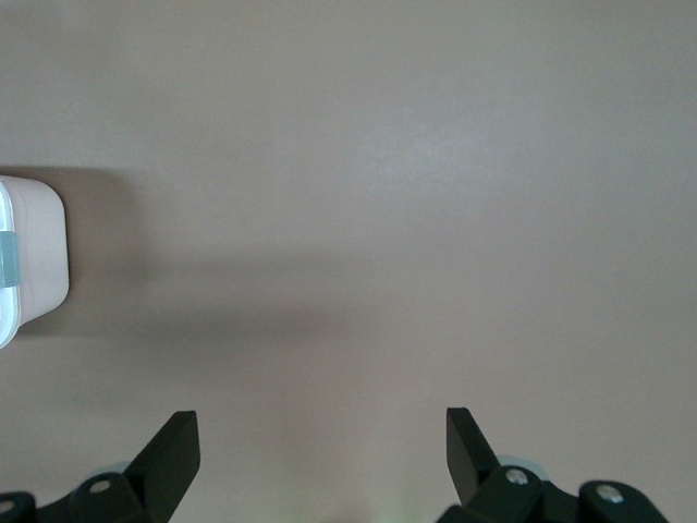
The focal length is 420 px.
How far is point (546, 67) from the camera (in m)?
0.57
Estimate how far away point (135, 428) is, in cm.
67.6
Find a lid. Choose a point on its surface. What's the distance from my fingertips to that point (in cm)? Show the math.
Where the fingertips would meet: pixel (323, 416), depth ≈ 16.4 cm
Lid: pixel (8, 239), depth ≈ 48.5 cm
Ahead = object depth - fingertip depth = 48.5 - 16.4 = 32.1 cm
Right of the fingertips ≈ -38.8 cm
Down from the fingertips ≈ -8.8 cm
Straight-line distance = sqrt(ahead^2 + right^2 + down^2) = sqrt(32.1^2 + (-38.8)^2 + (-8.8)^2) = 51.1 cm
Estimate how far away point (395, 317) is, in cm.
63.7
